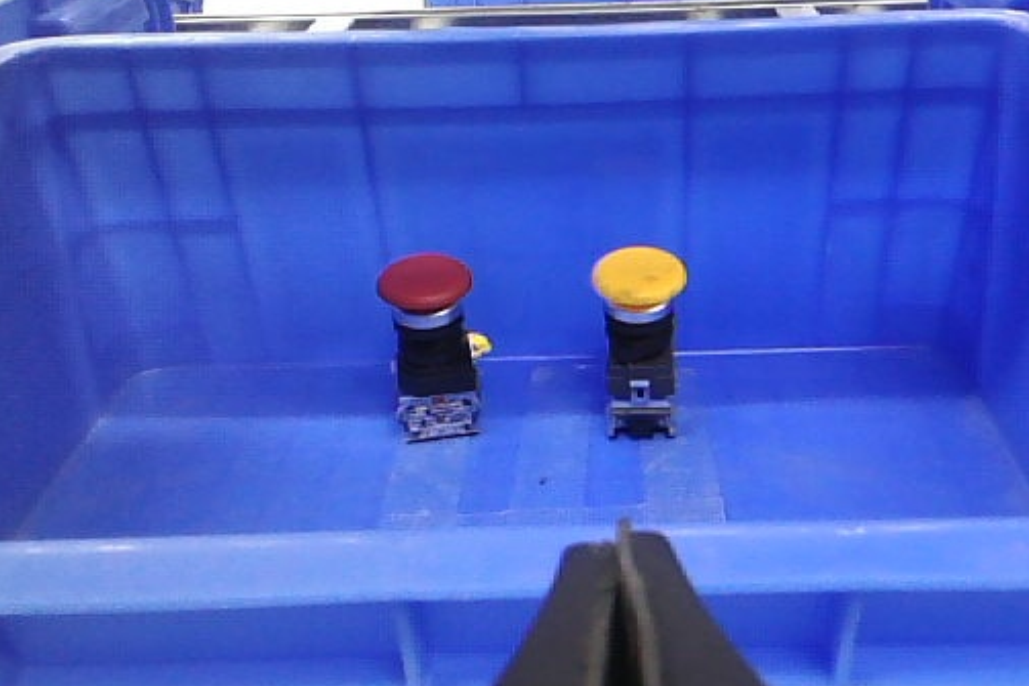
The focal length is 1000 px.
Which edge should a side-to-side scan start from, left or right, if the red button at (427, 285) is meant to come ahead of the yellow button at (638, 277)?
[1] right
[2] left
2
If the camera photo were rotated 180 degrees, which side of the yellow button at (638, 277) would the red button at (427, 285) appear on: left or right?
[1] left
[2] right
2
